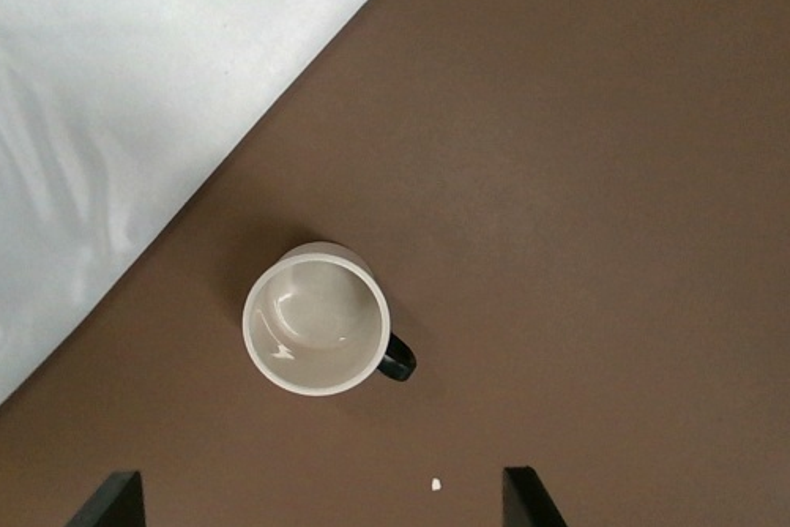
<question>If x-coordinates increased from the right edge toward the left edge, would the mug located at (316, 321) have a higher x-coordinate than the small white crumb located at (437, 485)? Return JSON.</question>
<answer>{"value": "yes"}</answer>
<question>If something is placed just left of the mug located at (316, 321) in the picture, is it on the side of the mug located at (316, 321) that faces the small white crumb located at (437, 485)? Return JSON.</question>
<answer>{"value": "no"}</answer>
